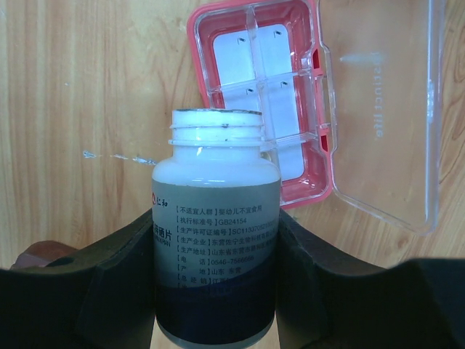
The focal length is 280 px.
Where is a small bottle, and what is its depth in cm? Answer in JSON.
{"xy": [215, 192], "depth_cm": 8.8}
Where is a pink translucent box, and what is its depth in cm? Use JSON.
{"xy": [341, 75], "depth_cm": 16.8}
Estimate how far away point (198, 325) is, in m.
0.094
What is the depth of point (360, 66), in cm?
16.8
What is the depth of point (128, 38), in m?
0.147
